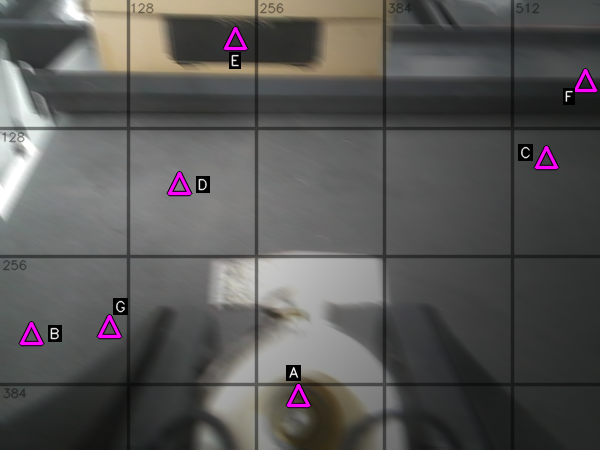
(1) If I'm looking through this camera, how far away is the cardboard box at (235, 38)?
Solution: 75.7 centimetres
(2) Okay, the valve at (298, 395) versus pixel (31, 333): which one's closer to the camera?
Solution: The valve at (298, 395)
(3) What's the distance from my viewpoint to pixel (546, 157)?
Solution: 77.5 centimetres
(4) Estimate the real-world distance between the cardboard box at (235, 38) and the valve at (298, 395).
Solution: 73.3 centimetres
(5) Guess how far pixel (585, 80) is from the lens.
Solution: 82.0 centimetres
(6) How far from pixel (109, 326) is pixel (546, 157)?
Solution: 71.1 centimetres
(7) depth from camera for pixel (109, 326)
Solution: 51.3 centimetres
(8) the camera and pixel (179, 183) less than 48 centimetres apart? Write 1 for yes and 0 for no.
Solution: 0
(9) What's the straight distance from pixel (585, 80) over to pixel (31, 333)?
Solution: 93.1 centimetres
